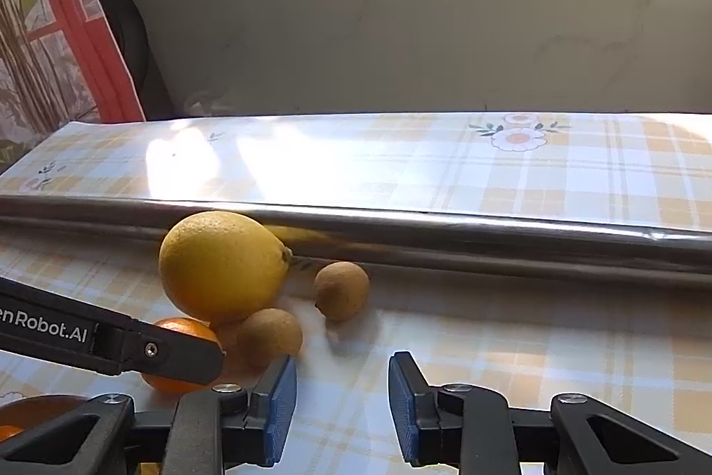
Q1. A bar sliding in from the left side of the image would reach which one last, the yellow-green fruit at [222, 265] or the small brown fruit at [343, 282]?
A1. The small brown fruit

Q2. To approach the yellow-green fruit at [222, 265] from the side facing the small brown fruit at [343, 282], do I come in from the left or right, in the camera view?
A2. Right

